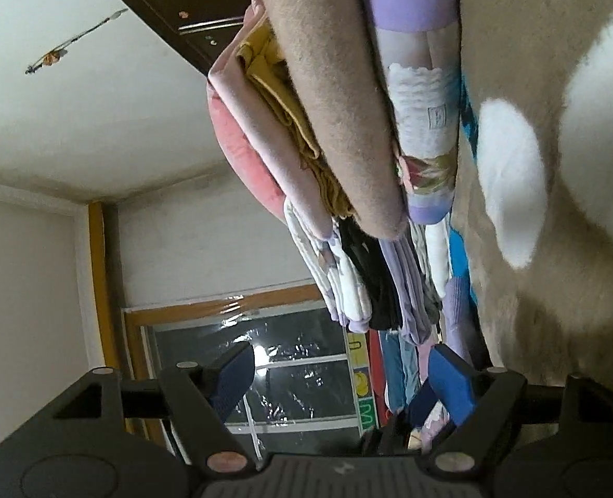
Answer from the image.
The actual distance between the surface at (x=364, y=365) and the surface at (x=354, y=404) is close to 25 cm.
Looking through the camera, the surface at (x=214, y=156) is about 191 cm away.
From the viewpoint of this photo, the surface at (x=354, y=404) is 187 cm away.
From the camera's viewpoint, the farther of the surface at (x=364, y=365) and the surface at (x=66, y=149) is the surface at (x=364, y=365).
